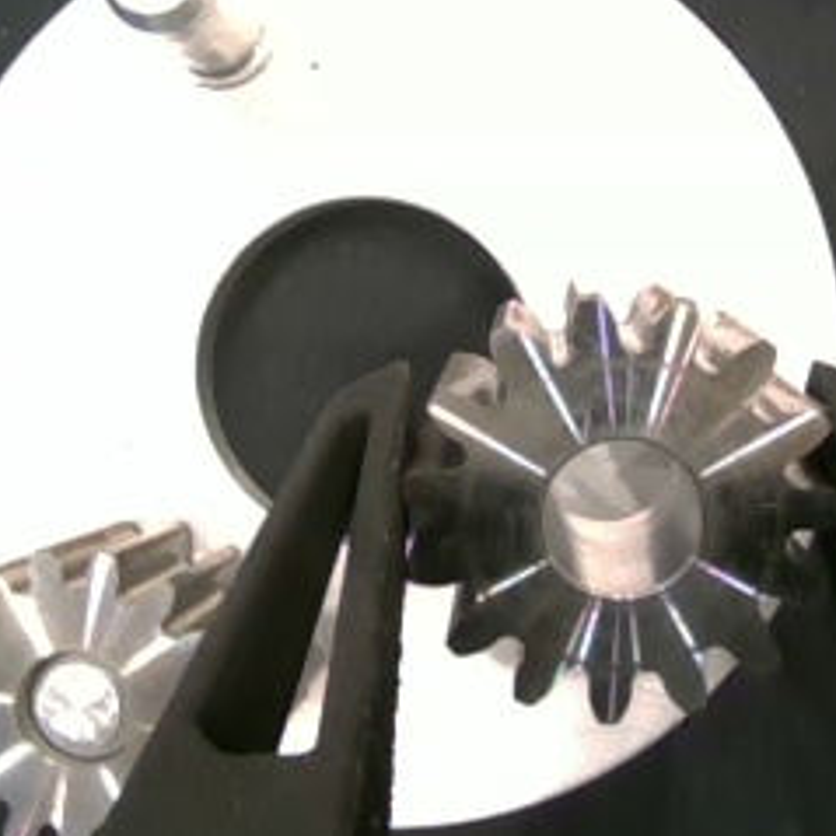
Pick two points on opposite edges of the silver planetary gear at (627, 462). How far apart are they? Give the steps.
Physical size ~ 4.1 cm
Opposite edges: (530, 700), (692, 305)
Size in pixels = sqrt((692 - 530)**2 + (700 - 305)**2) = 427 px
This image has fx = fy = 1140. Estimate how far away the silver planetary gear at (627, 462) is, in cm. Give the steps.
Distance = focal length * physical size / size in pixels = 1140 * 4.1 / 427 = 10.9 cm
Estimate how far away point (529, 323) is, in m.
0.112
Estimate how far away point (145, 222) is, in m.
0.164
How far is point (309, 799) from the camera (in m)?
0.072
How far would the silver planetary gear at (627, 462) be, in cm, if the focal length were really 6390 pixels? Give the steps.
Distance = focal length * physical size / size in pixels = 6390 * 4.1 / 427 = 61.4 cm
